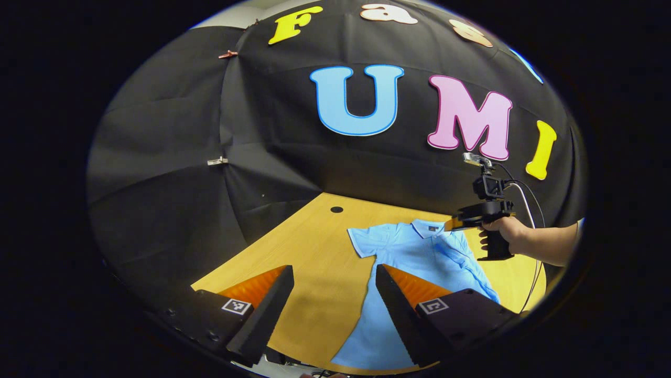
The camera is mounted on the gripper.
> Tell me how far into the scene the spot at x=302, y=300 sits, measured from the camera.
The depth is 11.9 inches.
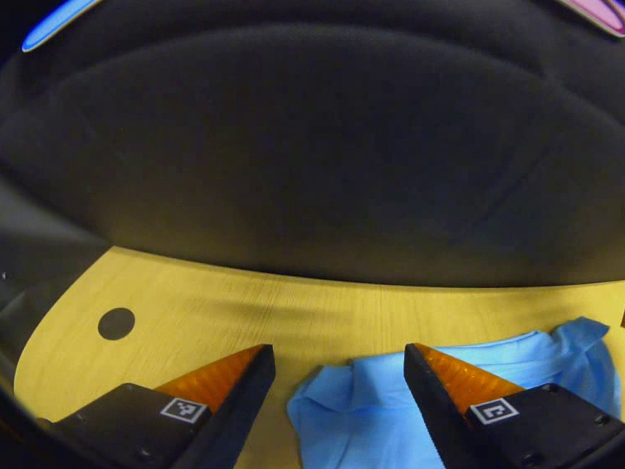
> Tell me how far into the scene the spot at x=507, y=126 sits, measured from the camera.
The depth is 4.7 inches.
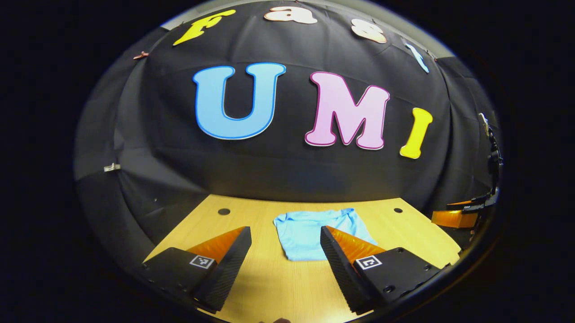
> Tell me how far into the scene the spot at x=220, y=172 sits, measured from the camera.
The depth is 21.7 inches.
